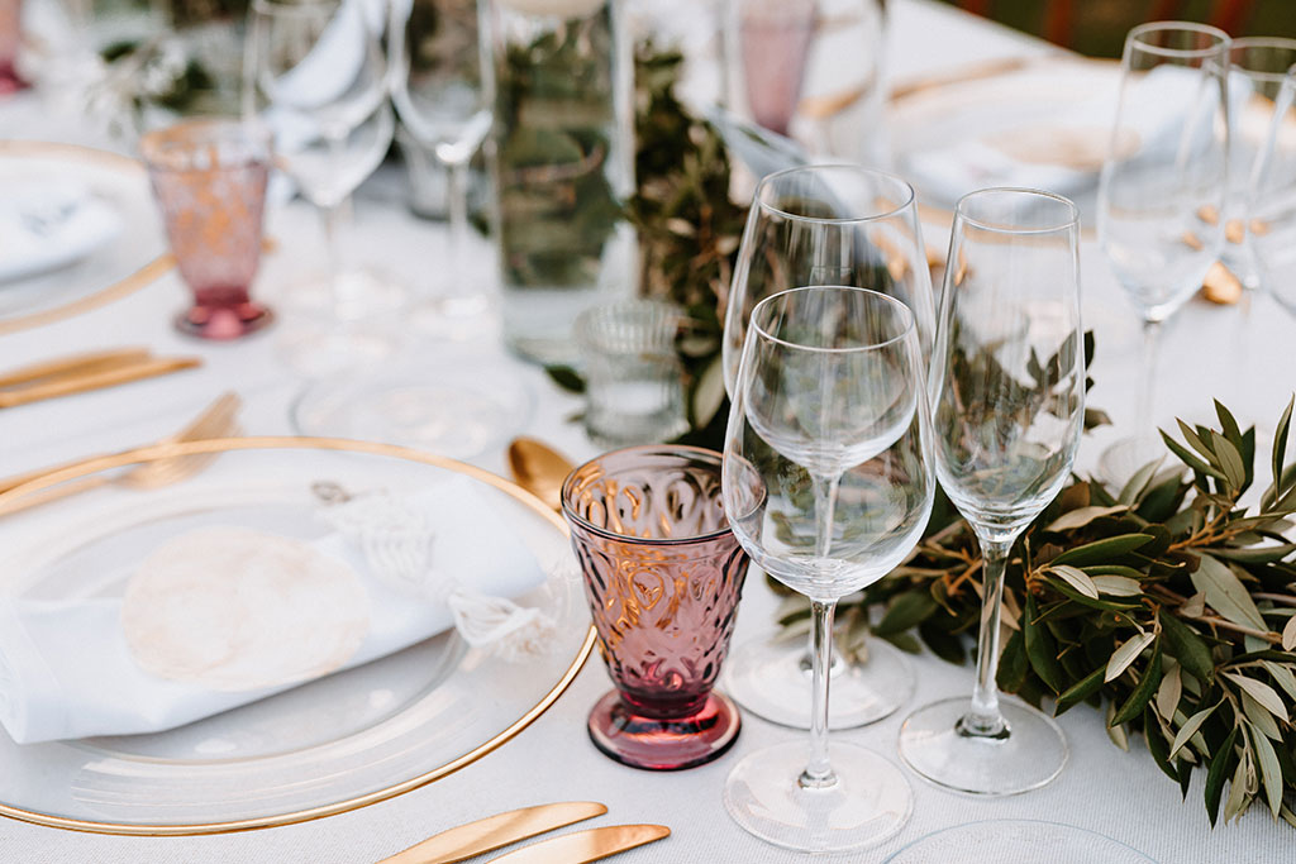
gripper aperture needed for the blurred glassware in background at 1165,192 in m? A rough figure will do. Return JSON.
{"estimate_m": 0.06}
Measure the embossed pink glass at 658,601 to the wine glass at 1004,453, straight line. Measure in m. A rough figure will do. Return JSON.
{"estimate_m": 0.14}
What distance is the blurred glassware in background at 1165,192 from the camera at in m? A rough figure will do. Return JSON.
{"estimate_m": 0.96}
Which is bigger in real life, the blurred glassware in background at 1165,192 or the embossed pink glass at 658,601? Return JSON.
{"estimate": "blurred glassware in background"}
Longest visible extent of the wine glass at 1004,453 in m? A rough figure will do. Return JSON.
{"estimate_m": 0.22}
